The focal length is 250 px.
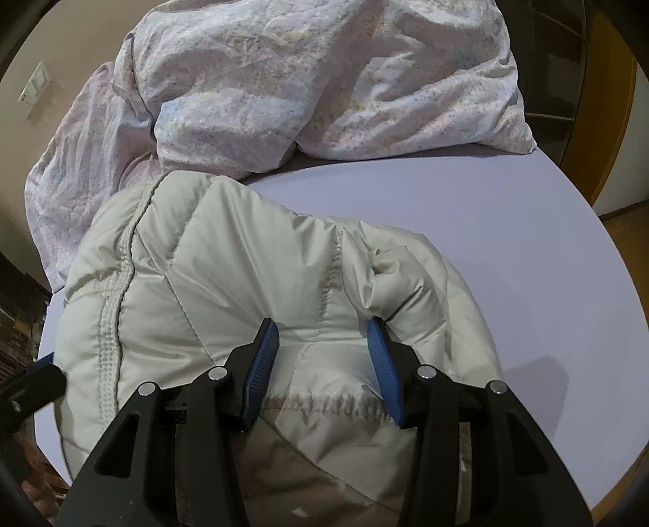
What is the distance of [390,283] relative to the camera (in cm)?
11.2

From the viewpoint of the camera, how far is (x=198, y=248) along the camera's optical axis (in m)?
0.122

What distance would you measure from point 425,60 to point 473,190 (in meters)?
0.176

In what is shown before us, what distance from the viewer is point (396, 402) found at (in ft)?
0.227

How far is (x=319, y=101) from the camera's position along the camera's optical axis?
26.2 centimetres

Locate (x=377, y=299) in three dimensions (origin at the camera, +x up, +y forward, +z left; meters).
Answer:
(-0.016, 0.112, -0.024)

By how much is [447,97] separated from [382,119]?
98 millimetres

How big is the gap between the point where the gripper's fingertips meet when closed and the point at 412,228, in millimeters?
159

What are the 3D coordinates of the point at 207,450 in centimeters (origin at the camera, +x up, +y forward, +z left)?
(-4.6, 4.4, 2.9)

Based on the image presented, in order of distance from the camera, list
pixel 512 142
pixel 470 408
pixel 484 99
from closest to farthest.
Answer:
1. pixel 470 408
2. pixel 484 99
3. pixel 512 142

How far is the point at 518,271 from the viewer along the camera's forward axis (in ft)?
0.611

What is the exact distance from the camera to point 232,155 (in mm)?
301

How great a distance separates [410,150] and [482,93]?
0.142m

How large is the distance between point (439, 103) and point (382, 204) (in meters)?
0.159

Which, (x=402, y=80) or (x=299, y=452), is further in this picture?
(x=402, y=80)

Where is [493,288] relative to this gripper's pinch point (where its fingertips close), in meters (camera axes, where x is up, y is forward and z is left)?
(0.015, 0.057, -0.150)

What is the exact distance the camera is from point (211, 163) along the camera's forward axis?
30.0 centimetres

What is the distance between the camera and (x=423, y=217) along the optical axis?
24.5 centimetres

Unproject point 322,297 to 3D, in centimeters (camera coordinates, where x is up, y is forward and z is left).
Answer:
(-1.6, 12.2, 0.1)

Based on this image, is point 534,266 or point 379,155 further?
point 379,155

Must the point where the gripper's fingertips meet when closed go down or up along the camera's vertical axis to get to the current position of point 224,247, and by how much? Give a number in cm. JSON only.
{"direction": "up", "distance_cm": 4.5}

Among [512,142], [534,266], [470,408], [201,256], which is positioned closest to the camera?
[470,408]

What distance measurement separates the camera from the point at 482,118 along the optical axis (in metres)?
0.239

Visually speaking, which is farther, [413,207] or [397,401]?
[413,207]

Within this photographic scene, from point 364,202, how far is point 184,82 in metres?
0.307

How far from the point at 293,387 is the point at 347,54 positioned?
1.046 ft

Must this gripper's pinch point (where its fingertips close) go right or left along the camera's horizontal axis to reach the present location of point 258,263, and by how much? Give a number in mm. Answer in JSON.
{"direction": "left", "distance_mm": 35}
